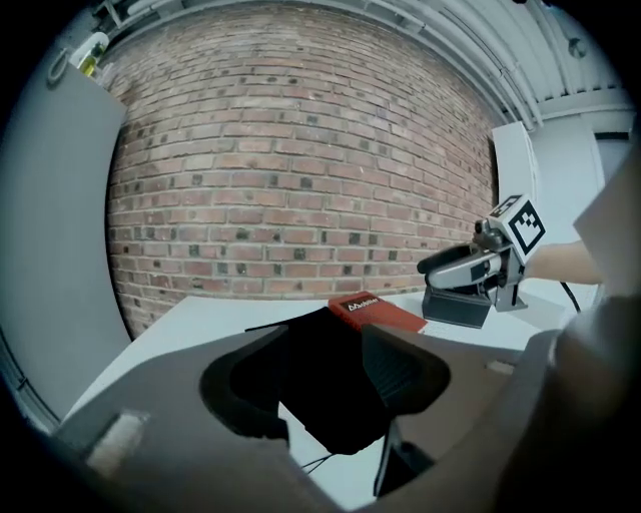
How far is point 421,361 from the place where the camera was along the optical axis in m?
0.045

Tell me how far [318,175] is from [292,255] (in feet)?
0.914

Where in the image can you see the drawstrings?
(318, 461)

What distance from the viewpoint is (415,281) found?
640 millimetres

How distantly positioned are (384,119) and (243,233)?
68.5 centimetres

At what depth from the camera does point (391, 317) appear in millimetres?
375

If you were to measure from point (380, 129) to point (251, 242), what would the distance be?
633mm

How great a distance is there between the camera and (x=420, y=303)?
54.6cm

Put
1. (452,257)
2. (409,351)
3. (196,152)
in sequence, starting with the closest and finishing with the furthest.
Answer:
(409,351)
(452,257)
(196,152)

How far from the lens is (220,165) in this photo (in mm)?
385

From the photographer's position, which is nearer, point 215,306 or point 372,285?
point 215,306

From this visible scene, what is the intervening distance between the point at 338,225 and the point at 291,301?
0.307 metres

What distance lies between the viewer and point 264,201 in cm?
44.1

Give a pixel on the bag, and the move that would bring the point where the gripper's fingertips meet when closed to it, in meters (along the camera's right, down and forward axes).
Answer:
(330, 386), offset (0.004, 0.169, 0.096)

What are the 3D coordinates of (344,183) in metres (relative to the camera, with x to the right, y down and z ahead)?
(0.073, -0.238, 0.484)

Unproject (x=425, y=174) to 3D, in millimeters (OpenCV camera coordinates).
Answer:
(451, -349, 546)

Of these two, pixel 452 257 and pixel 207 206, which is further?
pixel 207 206

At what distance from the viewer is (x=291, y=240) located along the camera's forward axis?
48.5cm

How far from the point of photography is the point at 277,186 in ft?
1.447
